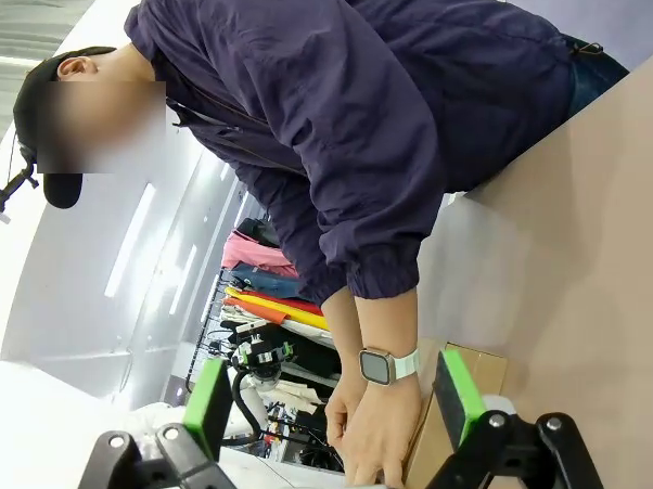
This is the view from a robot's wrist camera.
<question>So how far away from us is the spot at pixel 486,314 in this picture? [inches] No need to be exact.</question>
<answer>19 inches</answer>
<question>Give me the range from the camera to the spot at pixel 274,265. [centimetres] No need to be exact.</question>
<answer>226 centimetres</answer>
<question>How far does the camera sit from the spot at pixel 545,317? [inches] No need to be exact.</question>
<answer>14 inches</answer>
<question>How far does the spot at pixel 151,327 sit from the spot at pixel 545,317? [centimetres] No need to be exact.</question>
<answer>488 centimetres</answer>
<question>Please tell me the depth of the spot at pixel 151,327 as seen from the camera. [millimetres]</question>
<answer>4501 millimetres</answer>
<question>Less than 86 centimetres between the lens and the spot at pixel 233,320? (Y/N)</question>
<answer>N</answer>
